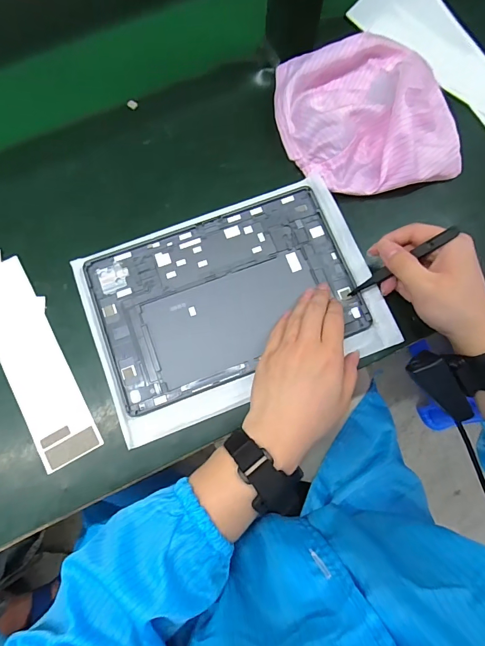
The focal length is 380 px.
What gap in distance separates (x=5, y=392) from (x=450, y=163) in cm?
51.9

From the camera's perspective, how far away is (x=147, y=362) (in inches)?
14.78

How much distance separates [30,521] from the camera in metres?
0.347

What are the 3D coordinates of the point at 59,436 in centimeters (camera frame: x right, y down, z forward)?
(-17.5, 10.9, 36.4)

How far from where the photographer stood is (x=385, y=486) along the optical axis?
1.635 ft

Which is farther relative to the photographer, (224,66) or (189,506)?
(224,66)

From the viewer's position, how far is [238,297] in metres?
0.394

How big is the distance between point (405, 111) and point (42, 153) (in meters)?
0.405

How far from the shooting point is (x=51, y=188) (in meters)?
0.431

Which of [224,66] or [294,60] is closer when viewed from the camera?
[294,60]

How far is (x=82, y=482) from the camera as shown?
353mm

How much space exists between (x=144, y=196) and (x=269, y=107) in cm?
18.1

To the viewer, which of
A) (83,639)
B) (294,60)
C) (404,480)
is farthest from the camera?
(404,480)

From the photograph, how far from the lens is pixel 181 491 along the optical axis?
11.71 inches

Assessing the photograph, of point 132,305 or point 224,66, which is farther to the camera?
point 224,66

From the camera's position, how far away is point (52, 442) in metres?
0.363

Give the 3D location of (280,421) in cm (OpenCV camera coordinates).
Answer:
(3.0, 7.9, 30.4)

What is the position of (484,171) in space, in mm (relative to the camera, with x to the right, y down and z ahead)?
(283, -177, 444)

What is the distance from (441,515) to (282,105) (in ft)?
3.555

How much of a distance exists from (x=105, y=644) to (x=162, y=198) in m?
0.389

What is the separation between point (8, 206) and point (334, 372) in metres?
0.389

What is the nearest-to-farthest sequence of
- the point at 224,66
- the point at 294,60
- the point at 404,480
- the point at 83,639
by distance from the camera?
the point at 83,639 < the point at 294,60 < the point at 224,66 < the point at 404,480

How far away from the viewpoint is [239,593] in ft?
0.958
